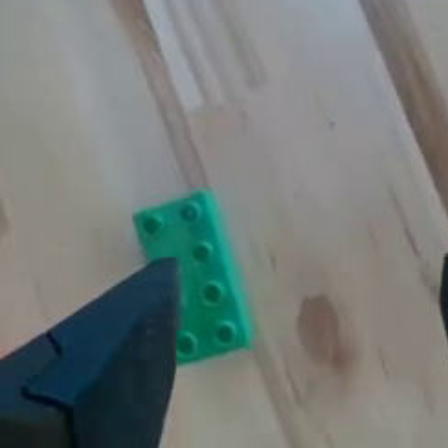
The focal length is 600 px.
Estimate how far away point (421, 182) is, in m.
0.247
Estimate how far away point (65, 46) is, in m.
0.276
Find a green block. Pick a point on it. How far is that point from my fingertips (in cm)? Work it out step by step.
Where the fingertips would meet: at (319, 279), depth: about 10.9 cm
Green block: at (179, 224), depth: about 24.0 cm
Ahead = object depth - fingertip depth = 24.0 - 10.9 = 13.1 cm
Right of the fingertips: about -4.4 cm
Down from the fingertips: about 0.1 cm
Total distance = sqrt(ahead^2 + right^2 + down^2) = sqrt(13.1^2 + (-4.4)^2 + 0.1^2) = 13.8 cm
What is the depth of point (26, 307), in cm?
26.8
